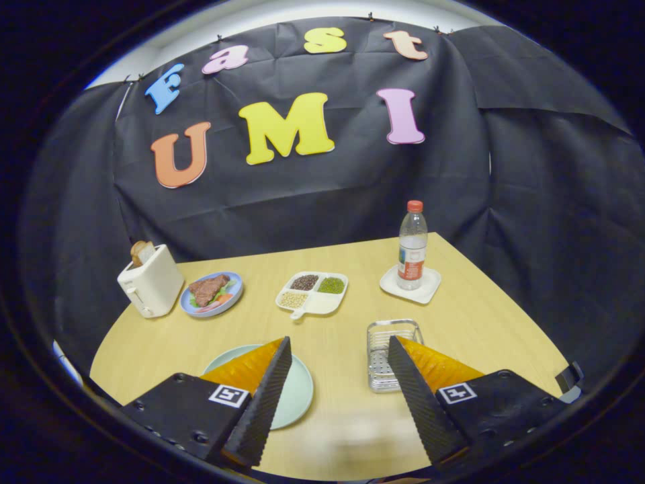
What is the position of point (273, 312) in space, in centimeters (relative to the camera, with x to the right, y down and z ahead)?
(-11.6, 18.1, 46.1)

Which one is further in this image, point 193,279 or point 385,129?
point 385,129

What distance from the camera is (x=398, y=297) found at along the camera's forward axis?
1.481 ft

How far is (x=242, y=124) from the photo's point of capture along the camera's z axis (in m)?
0.70

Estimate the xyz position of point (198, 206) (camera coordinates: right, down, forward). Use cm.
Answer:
(-53.2, -17.6, 80.1)

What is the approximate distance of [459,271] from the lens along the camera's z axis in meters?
0.48

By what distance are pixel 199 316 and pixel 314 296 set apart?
0.978ft

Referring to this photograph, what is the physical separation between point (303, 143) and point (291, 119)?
13.3 centimetres

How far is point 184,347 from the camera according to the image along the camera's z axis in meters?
0.35

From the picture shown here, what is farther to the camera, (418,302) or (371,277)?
(371,277)

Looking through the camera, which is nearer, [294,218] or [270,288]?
[270,288]

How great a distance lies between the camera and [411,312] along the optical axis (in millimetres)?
399

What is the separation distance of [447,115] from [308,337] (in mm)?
1025

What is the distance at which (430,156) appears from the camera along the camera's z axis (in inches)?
29.71

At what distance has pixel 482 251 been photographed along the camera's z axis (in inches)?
32.21

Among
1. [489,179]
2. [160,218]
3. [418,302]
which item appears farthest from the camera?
[160,218]

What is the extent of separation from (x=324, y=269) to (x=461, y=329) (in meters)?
0.41

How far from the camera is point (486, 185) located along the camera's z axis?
27.70 inches

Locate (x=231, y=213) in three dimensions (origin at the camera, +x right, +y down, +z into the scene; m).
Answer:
(-0.381, -0.137, 0.840)

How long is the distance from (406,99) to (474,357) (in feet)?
3.28

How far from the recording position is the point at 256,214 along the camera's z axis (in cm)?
85.6

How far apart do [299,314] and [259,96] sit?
90.2 cm

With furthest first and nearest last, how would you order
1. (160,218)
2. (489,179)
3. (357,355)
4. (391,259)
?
(160,218)
(489,179)
(391,259)
(357,355)
